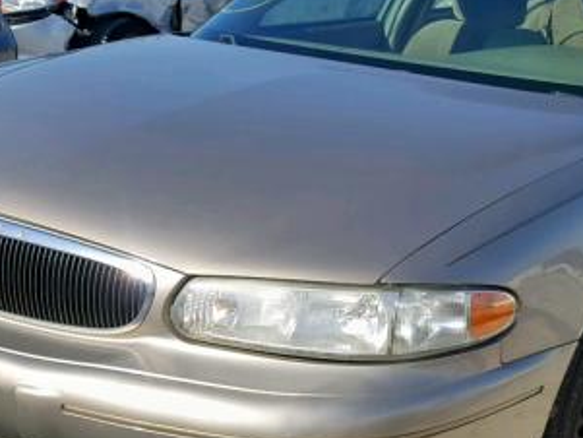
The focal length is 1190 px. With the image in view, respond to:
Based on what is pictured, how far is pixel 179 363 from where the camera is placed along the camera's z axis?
2365 millimetres

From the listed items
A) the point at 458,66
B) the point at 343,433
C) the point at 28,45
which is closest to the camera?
the point at 343,433

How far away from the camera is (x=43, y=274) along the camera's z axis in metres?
2.51

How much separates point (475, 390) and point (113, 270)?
2.52 ft

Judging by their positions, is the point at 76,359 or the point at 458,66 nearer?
the point at 76,359

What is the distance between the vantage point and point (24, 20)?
7.81 meters

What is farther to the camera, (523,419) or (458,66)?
(458,66)

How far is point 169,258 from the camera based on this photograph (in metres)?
2.40

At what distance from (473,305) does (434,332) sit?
0.33ft

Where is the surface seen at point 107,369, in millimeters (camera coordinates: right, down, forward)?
(-361, 296, 2386)

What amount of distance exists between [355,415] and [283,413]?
136 mm

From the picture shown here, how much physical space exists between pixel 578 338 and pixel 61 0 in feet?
19.3

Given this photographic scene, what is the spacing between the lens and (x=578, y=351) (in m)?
2.69

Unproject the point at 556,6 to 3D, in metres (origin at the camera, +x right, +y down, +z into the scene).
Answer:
(0.81, -0.65, 3.62)

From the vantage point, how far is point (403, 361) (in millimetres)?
2335

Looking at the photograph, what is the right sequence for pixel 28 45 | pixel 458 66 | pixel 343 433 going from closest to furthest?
pixel 343 433 < pixel 458 66 < pixel 28 45

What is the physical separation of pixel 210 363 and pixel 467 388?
514 mm

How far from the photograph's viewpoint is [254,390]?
2.30 meters

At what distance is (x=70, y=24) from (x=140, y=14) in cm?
47

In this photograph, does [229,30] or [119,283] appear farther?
[229,30]

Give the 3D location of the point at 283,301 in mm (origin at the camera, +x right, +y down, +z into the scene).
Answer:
(-15, 163, 2361)

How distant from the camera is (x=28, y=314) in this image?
100 inches

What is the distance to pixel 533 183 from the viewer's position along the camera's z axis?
8.68 feet
